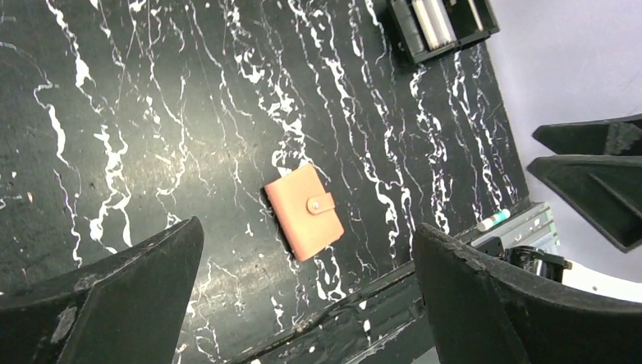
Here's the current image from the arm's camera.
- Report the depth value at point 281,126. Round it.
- 47 cm
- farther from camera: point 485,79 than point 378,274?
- yep
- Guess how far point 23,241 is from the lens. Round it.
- 31 cm
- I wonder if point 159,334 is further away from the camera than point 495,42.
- nope
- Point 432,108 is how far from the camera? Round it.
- 62 cm
